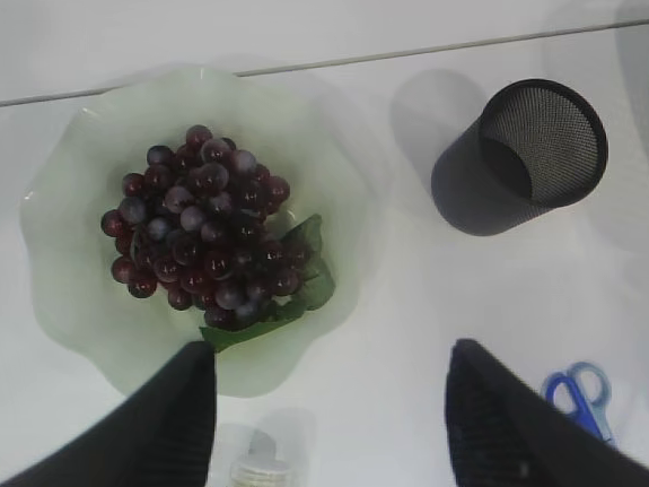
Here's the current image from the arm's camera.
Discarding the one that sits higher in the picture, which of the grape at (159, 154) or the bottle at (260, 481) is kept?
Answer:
the bottle
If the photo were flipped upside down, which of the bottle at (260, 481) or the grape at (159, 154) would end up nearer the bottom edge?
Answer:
the grape
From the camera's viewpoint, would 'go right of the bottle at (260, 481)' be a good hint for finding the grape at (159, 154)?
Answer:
no
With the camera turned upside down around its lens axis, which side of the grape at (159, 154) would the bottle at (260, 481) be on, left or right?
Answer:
left
